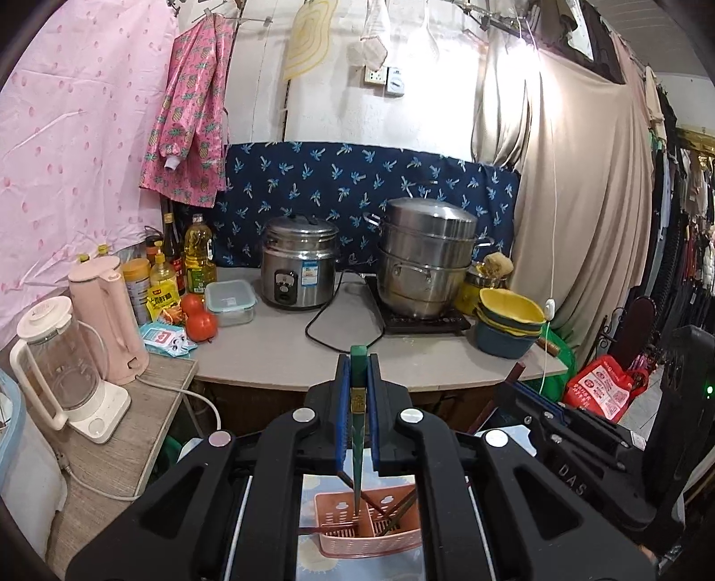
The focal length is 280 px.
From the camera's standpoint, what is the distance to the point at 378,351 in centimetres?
70.2

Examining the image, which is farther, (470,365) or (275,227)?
(275,227)

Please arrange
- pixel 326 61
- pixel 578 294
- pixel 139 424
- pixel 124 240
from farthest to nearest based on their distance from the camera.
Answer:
pixel 578 294
pixel 326 61
pixel 124 240
pixel 139 424

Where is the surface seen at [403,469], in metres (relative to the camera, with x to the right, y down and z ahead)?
(0.013, 0.051, 0.066)

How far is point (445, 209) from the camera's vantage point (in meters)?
0.67

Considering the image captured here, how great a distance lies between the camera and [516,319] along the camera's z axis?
63.7 centimetres

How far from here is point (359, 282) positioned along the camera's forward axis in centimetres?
109.8

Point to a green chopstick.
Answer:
(358, 402)

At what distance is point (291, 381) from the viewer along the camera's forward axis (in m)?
0.56

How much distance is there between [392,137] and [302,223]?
0.56 metres

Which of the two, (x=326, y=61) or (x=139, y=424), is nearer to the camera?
(x=139, y=424)

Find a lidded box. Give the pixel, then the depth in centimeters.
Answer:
(230,301), 71.1 centimeters

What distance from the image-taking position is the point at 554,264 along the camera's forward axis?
3.151 ft

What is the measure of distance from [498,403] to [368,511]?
225mm

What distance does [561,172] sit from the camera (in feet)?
2.59

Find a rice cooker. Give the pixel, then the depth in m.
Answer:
(299, 264), 0.760 m

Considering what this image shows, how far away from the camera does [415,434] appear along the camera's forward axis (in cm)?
7.1

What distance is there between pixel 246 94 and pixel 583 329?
6.033 feet

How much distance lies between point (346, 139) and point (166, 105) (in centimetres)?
70.1

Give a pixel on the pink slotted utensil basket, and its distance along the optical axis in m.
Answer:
(328,513), 0.270 m

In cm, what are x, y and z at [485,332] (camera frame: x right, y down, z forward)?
(36.4, 12.0, 72.0)

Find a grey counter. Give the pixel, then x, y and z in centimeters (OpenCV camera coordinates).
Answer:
(286, 357), at (-17.2, 16.3, 63.3)

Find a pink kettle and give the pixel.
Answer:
[109, 313]
